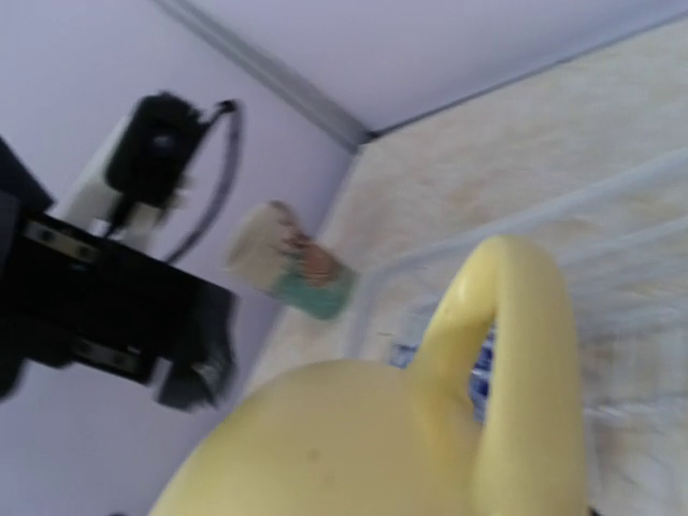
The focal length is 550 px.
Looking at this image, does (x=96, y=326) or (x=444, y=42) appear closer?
(x=96, y=326)

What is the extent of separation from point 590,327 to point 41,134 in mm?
669

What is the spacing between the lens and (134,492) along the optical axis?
26.55 inches

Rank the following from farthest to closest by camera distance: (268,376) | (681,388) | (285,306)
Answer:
(285,306) → (268,376) → (681,388)

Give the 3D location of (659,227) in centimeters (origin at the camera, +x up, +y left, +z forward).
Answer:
(2.2, -22.4, 34.9)

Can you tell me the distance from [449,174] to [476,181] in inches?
2.15

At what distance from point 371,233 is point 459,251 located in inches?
7.23

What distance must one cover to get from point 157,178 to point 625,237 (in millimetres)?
316

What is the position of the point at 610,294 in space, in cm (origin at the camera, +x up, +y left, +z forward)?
(-2.5, -18.9, 35.7)

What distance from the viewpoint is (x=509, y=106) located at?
589mm

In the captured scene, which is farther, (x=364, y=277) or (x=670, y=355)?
(x=364, y=277)

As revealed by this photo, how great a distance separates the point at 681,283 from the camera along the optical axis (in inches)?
12.42

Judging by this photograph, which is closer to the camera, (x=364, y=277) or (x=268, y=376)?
(x=364, y=277)

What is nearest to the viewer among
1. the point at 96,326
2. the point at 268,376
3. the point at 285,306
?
the point at 96,326

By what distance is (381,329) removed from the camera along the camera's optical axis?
0.559 meters

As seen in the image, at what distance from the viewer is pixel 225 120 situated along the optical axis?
0.803 m

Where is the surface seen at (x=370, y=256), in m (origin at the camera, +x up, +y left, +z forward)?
(0.003, -0.038, 0.658)

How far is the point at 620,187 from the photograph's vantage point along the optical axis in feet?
1.285

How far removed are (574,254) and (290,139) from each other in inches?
21.94

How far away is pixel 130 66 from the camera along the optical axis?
728mm

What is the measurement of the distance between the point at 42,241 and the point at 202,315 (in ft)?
0.279

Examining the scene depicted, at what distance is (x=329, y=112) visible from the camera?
2.870 feet

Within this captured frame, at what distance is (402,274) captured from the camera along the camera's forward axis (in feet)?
1.911
